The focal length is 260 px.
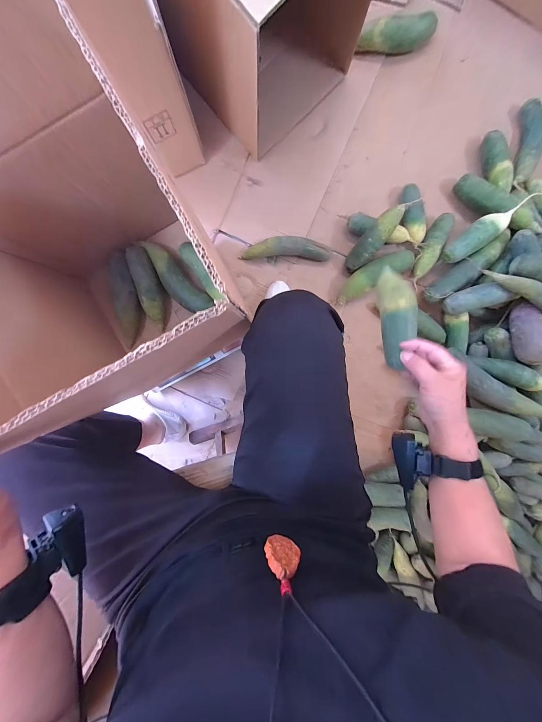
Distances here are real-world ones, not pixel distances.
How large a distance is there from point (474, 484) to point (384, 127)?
916 millimetres

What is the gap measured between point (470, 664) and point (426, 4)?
1.28m

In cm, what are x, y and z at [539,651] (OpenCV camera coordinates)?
(18.8, 20.4, 18.4)

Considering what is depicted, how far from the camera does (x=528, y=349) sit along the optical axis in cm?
66.5

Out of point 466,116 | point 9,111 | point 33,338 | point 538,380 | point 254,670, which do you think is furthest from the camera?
point 466,116

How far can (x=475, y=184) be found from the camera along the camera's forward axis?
71.5 cm

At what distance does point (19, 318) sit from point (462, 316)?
41.02 inches

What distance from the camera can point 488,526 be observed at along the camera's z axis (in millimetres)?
311

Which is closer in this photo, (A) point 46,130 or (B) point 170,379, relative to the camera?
(A) point 46,130

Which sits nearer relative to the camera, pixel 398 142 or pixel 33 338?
pixel 33 338

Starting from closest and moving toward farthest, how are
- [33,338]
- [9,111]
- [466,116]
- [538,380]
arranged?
[9,111] < [33,338] < [538,380] < [466,116]

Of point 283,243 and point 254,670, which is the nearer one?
point 254,670

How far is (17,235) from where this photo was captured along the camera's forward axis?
0.46m

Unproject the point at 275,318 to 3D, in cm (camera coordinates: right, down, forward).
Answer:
(0.5, -5.5, 34.0)

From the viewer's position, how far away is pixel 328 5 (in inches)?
22.98

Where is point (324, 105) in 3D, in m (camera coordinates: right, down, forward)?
(0.147, -0.698, 0.717)

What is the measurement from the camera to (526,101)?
73.3 cm

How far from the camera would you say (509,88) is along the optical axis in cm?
73.9

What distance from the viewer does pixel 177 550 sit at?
32.5 cm

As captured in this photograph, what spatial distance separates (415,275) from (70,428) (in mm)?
866

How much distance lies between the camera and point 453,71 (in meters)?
0.73

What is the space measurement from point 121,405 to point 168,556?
1.465ft

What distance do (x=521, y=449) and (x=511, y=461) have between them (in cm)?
4.6
